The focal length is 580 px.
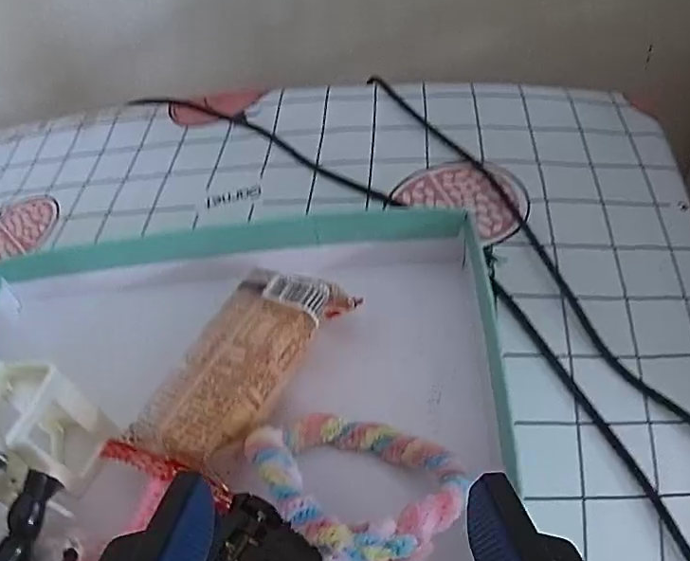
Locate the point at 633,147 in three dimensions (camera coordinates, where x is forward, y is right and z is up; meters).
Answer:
(0.292, 0.160, 0.077)

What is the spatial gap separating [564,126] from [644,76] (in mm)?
143

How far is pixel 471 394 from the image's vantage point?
0.690 feet

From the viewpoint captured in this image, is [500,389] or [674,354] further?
[674,354]

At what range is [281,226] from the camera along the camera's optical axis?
0.795 feet

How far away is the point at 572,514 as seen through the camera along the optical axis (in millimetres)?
179

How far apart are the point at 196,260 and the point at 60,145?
0.648 feet

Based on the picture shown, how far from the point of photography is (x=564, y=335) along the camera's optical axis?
0.225m

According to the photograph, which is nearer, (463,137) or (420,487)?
(420,487)

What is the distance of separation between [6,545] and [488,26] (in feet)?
1.352

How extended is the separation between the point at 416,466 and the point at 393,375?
39 mm

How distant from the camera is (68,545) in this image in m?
0.164

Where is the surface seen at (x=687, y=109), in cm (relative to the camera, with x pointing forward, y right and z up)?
(38.9, 26.9, 14.0)

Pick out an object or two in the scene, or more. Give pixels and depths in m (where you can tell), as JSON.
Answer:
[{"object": "pastel braided ring", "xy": [373, 476]}, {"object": "black toy car", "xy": [266, 551], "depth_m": 0.159}, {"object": "snack bar", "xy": [228, 384], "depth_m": 0.190}]

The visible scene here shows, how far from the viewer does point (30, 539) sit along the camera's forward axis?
5.96 inches

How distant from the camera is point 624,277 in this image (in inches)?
9.41

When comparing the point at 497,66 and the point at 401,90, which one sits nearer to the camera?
the point at 401,90

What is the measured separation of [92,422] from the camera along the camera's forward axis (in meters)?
0.202
